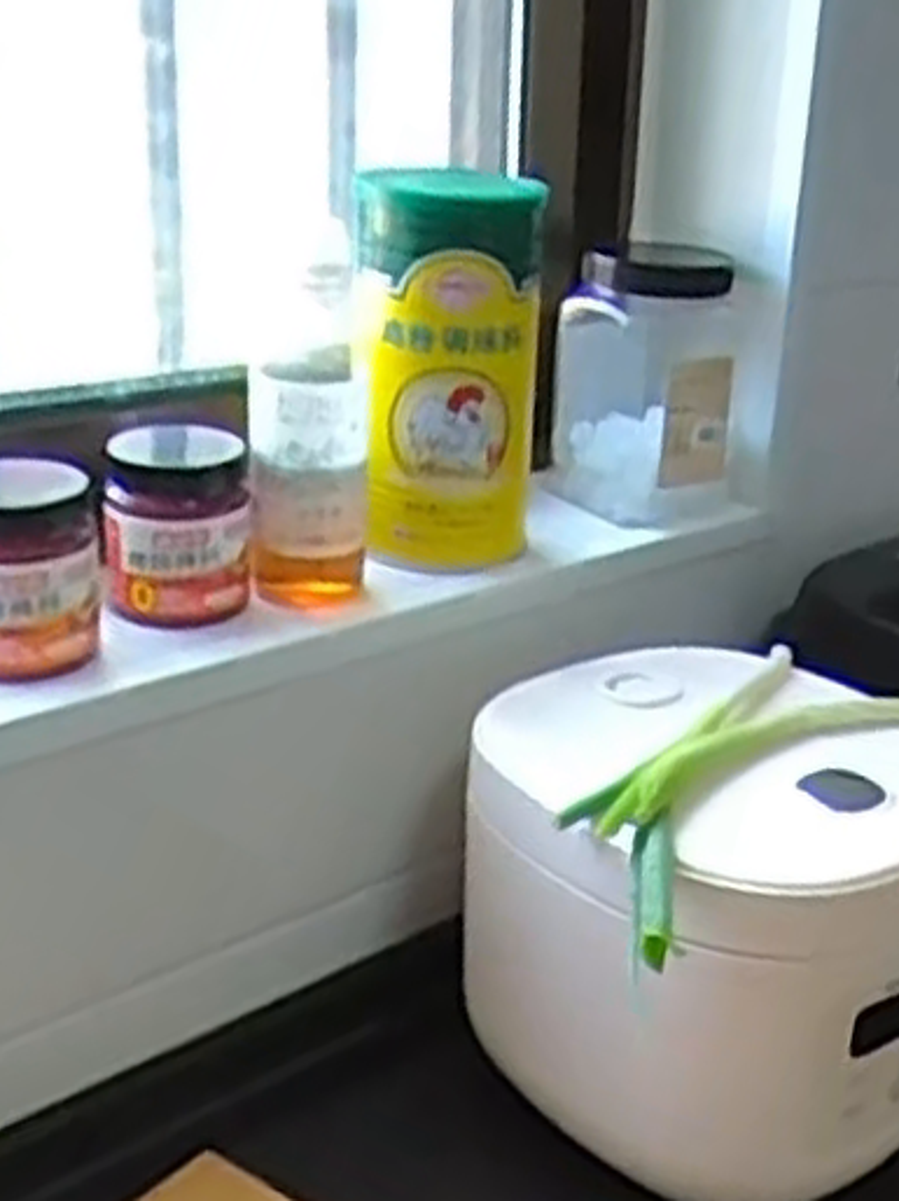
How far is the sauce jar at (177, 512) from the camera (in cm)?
75.5
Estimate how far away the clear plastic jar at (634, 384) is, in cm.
96.2
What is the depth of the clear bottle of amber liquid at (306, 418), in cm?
79.3
